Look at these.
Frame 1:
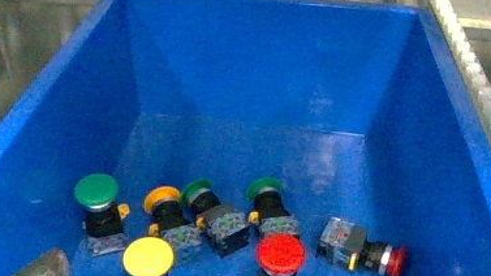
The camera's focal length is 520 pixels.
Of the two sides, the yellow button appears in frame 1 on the left.
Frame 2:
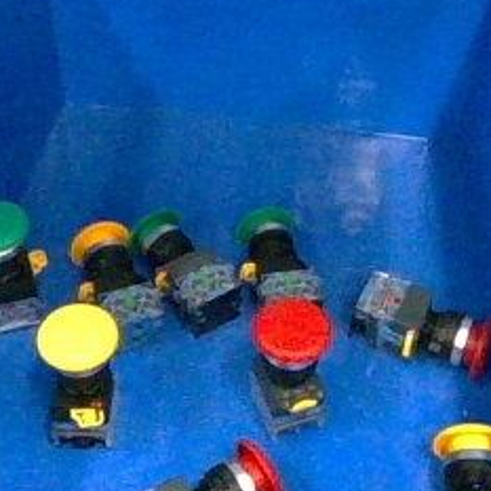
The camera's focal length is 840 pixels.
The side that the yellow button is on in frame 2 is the left.
